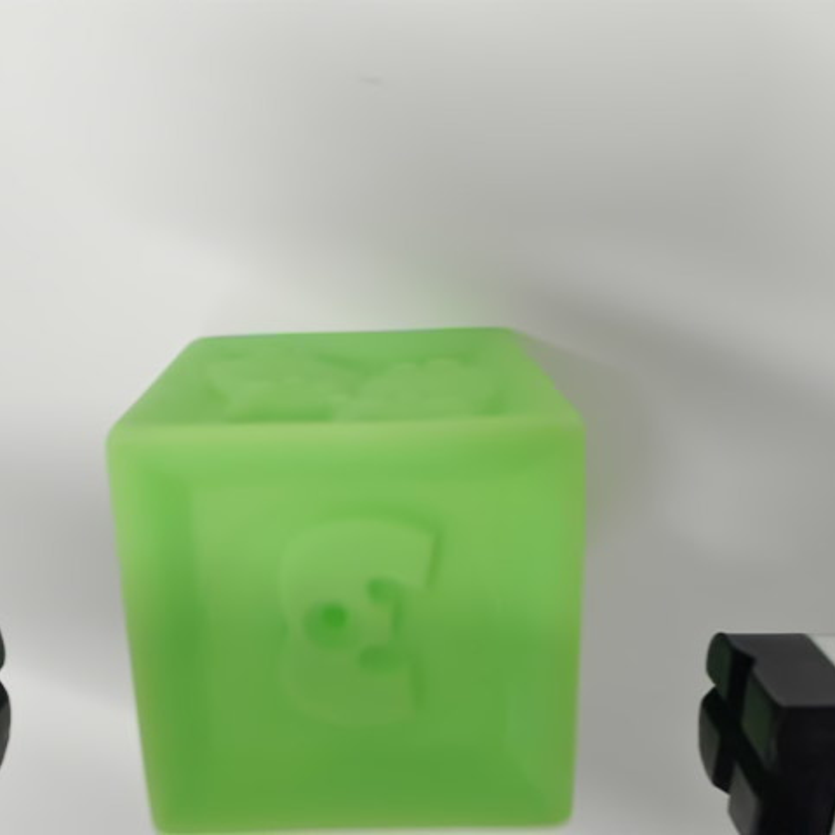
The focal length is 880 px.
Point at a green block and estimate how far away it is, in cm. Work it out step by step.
Pixel: (350, 508)
Edges: (123, 585), (579, 574)
Span in pixels = √((579 − 123)² + (585 − 574)²) = 456 px
Real span ≈ 5.1 cm
Distance = focal length × real span ÷ span in pixels = 880 × 5.1 ÷ 456 = 9.8 cm
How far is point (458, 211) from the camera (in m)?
0.138
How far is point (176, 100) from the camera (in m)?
0.134
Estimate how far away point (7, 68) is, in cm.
13.3
